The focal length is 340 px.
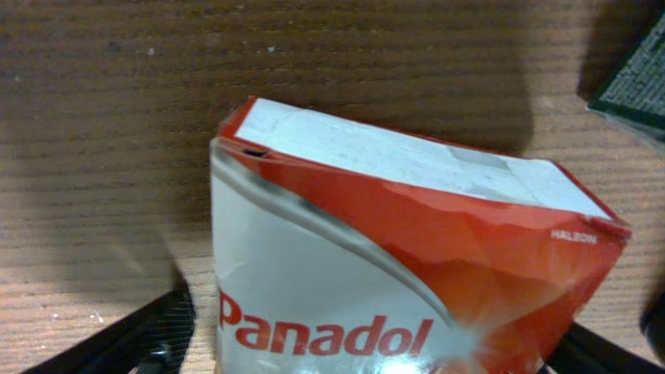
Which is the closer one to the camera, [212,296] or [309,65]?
[309,65]

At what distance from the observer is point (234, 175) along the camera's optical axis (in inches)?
1.91

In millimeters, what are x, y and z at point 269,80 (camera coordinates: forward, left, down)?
(71, 14, -23)

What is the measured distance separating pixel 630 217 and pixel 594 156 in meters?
0.026

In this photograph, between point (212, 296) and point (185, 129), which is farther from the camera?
point (212, 296)

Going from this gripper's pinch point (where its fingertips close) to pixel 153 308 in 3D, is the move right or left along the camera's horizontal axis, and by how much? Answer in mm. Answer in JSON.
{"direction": "left", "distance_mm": 42}

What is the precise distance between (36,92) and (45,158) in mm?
15

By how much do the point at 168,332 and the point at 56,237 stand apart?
37 mm

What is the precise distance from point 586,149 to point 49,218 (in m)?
0.134

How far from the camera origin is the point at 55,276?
88 millimetres

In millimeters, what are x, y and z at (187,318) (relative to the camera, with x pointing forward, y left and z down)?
(93, 40, 36)

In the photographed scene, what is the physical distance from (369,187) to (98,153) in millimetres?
64

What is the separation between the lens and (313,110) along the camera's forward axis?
73mm

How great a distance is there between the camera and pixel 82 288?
0.296 ft

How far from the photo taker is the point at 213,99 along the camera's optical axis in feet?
0.236

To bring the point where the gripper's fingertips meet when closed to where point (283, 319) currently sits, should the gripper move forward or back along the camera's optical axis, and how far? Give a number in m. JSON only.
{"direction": "back", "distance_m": 0.040}

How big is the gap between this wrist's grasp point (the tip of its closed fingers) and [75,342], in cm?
7.6

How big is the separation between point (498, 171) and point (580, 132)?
0.034 m

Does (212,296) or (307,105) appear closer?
(307,105)

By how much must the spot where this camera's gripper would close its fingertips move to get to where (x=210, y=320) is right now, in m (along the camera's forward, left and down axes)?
(0.003, 0.035, 0.005)

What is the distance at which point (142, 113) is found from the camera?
7.2 centimetres

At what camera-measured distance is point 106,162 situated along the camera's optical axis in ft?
0.249

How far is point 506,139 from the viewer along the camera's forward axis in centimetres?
8.2

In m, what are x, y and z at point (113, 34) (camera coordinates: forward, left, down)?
(0.065, 0.043, -0.030)

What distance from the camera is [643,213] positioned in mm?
95
